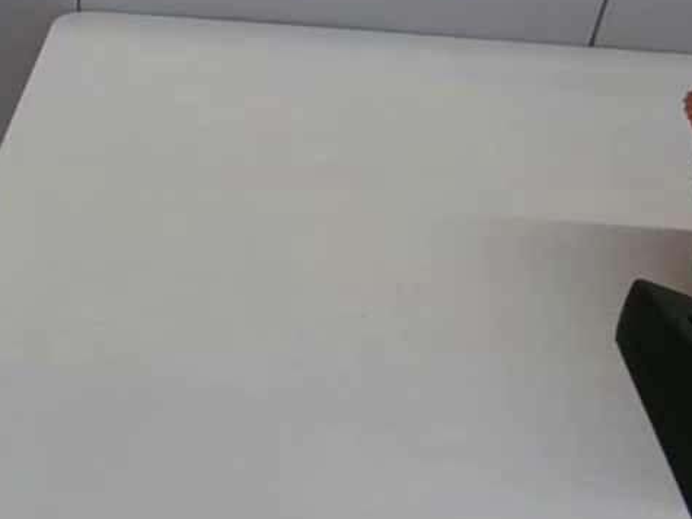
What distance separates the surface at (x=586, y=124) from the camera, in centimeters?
67.5 centimeters

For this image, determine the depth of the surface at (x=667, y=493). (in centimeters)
40.2 centimeters

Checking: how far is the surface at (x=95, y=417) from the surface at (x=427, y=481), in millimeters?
140 millimeters

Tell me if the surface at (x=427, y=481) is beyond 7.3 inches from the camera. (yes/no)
yes

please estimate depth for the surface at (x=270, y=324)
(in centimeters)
44.9 centimeters

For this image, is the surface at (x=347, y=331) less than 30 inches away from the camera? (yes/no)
yes

